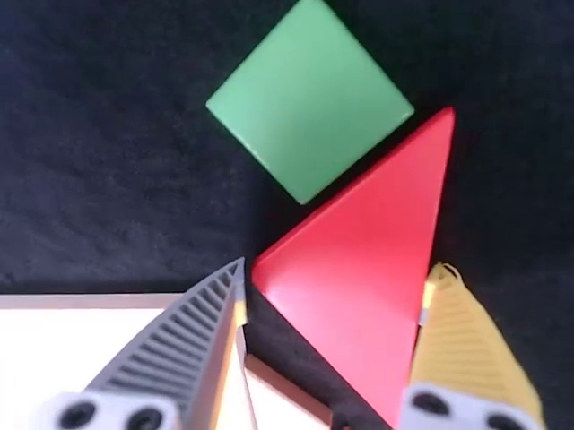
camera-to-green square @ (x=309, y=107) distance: 96 mm
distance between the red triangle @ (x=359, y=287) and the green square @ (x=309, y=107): 50 mm
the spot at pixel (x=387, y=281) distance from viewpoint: 110 mm
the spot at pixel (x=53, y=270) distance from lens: 137 mm
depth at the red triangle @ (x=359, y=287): 112 mm
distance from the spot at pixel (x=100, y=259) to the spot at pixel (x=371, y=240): 86 mm
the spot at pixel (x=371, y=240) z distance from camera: 106 mm
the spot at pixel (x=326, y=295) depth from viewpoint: 114 mm
